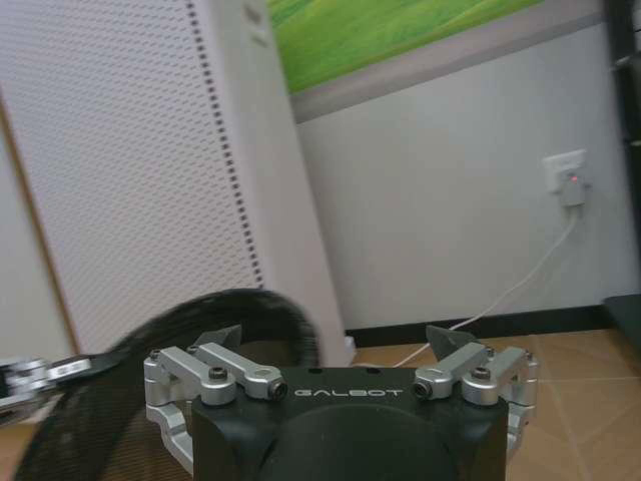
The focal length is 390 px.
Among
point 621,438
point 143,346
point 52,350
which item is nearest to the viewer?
point 143,346

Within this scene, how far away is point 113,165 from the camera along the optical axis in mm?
754

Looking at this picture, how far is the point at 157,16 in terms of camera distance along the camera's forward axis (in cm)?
66.3

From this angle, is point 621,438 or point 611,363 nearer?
point 621,438

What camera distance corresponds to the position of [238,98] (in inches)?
26.42

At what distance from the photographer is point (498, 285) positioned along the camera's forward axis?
1.02 meters

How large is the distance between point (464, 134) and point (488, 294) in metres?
0.42

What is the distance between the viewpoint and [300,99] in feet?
3.63

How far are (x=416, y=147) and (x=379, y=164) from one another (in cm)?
10.6

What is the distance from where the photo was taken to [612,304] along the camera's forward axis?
0.86 m

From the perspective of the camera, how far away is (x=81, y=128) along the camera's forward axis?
0.77m

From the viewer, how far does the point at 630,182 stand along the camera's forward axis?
0.80m

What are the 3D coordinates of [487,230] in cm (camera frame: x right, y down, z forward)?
(44.3, -3.2, 100.3)

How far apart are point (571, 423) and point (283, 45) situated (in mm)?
1097

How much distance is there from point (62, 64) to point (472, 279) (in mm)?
1048

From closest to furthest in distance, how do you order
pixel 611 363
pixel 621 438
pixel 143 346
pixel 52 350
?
1. pixel 143 346
2. pixel 621 438
3. pixel 611 363
4. pixel 52 350

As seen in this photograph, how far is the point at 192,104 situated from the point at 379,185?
1.863 ft

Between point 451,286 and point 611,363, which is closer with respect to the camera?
point 611,363

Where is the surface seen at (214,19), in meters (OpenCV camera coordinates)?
(-0.168, -0.376, 0.652)

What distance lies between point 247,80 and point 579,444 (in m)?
0.83

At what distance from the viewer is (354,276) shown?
1.15 metres

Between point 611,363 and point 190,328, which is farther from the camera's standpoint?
point 611,363

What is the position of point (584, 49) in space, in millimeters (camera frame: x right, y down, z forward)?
(602, -433, 865)
